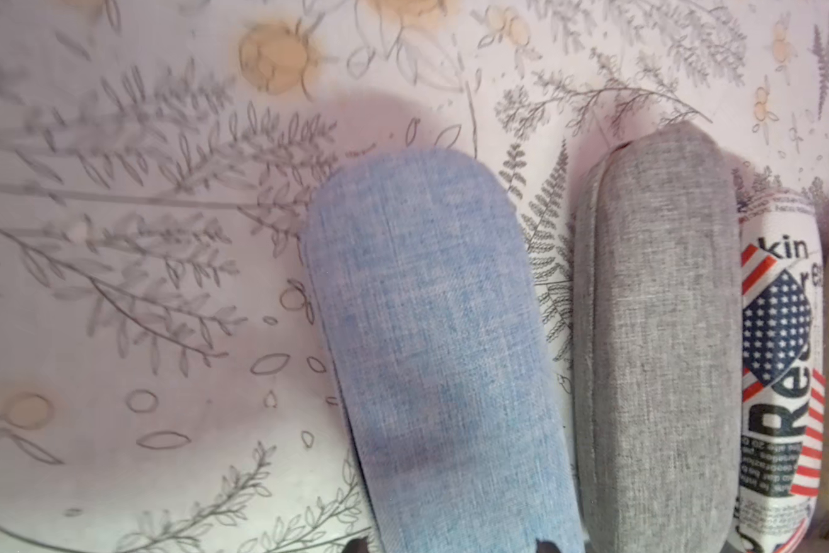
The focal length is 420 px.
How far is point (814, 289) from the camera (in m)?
0.180
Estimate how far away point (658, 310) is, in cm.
15.0
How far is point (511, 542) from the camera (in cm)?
12.1
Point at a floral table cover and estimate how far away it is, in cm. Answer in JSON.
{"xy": [132, 83], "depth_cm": 10.9}
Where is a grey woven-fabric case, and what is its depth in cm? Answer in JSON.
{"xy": [656, 222], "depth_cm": 14.8}
